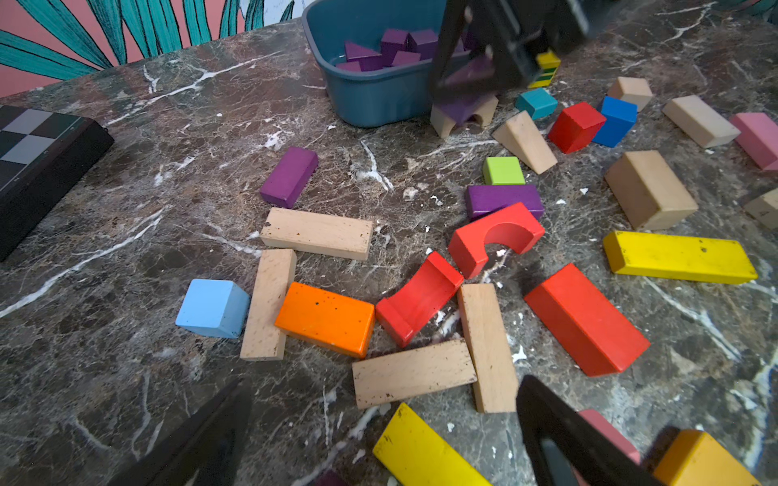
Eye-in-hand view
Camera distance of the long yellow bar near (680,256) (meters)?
0.205

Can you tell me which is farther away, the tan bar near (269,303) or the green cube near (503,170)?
green cube

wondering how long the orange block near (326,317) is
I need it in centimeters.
6.1

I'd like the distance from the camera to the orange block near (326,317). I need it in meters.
0.173

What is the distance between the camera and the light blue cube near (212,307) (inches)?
7.0

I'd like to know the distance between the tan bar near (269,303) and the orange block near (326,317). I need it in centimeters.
4.9

